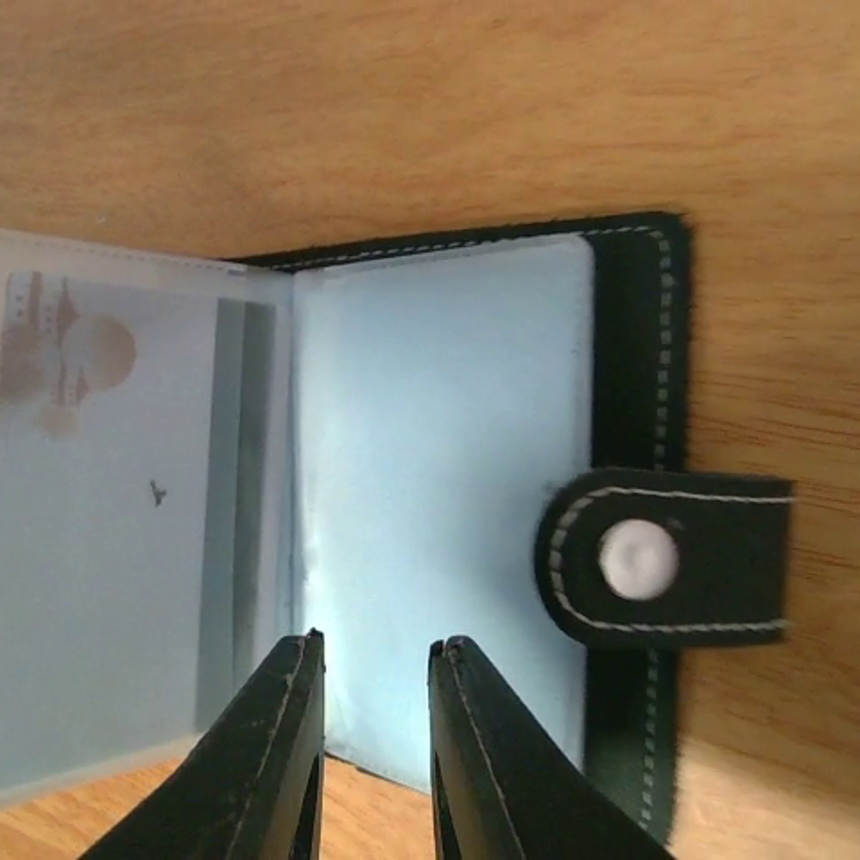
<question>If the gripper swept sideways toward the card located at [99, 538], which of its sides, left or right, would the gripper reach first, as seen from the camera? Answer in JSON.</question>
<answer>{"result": "right"}</answer>
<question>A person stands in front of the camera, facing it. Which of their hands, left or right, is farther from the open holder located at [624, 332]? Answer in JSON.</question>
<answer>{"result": "right"}</answer>
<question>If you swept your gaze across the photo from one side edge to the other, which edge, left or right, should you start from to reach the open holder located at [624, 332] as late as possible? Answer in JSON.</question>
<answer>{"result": "left"}</answer>
